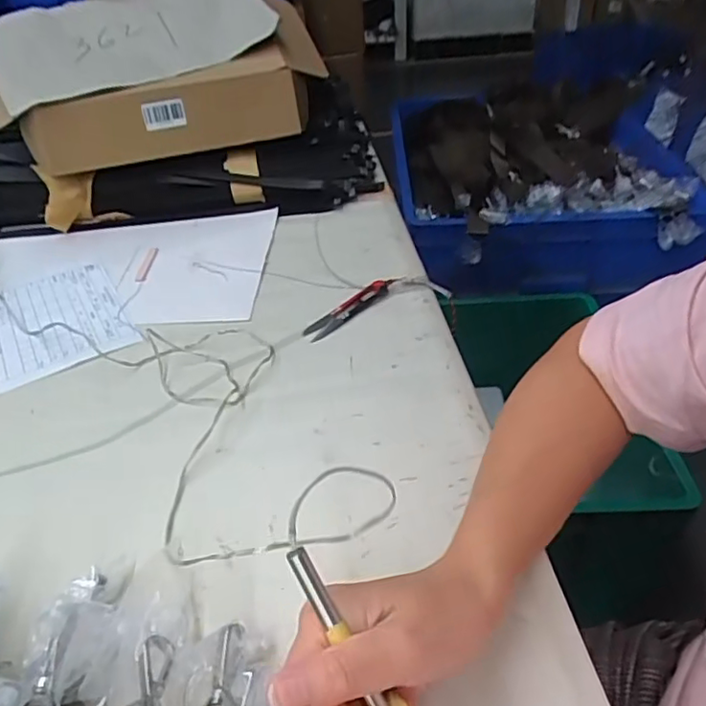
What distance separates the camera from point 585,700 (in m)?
0.305

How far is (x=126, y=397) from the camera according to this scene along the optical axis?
0.538m

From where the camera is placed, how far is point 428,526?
40.3cm

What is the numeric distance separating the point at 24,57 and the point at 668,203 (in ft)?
4.117

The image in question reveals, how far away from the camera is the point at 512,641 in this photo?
0.331 m

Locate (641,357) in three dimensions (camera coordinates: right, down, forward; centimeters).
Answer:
(17.3, 0.3, 36.9)

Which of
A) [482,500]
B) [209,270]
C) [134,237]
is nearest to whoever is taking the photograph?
[482,500]

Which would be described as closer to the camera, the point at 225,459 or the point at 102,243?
the point at 225,459

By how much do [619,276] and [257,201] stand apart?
919 millimetres

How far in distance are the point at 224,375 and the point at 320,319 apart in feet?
0.369

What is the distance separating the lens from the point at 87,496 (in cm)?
46.3

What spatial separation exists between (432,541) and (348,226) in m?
0.491

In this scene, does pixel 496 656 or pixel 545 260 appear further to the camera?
pixel 545 260

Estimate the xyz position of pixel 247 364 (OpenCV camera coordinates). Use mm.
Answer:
(-96, 11, 553)

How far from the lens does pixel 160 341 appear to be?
1.881ft

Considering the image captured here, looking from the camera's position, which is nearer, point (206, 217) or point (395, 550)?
point (395, 550)

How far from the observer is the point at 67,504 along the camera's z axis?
0.465 meters

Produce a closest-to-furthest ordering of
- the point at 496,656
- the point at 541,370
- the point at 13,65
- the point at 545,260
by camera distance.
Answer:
the point at 496,656
the point at 541,370
the point at 13,65
the point at 545,260

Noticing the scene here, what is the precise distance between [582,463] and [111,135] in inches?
26.98

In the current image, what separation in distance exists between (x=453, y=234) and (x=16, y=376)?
94.0 centimetres

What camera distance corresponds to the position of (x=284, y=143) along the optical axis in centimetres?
84.5

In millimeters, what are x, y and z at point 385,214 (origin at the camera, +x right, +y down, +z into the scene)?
(42, -179, 801)

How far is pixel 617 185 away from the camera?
1.369 m
